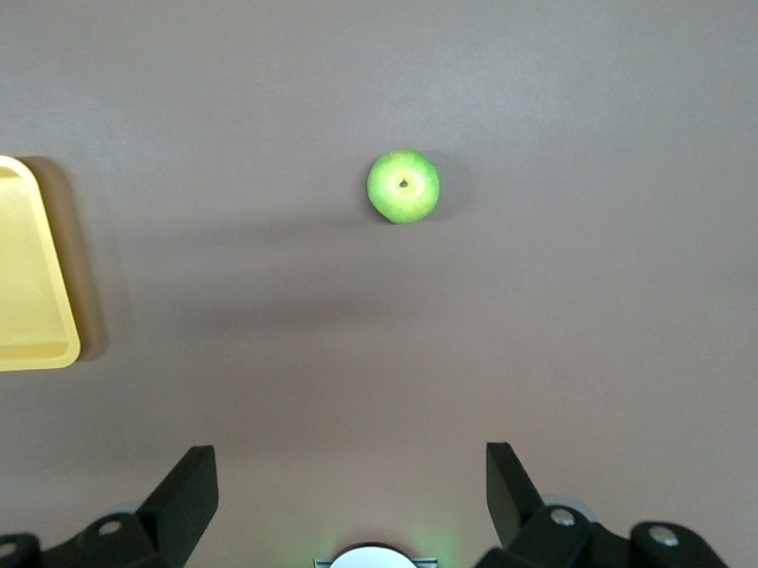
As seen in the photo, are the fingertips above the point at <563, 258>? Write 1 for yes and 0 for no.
0.
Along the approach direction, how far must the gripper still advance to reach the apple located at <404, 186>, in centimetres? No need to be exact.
33cm.
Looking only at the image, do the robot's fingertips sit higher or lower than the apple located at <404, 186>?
Lower.
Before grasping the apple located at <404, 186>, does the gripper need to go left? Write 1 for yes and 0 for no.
0
